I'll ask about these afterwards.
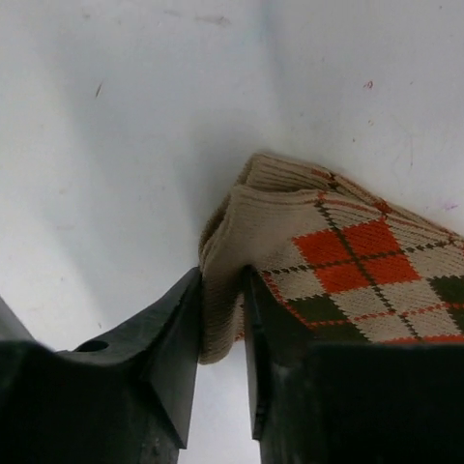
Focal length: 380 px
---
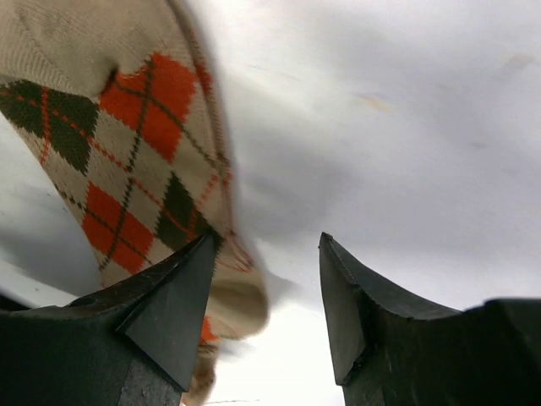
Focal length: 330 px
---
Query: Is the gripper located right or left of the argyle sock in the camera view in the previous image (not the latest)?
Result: left
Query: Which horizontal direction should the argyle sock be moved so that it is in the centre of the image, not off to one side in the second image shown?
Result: right
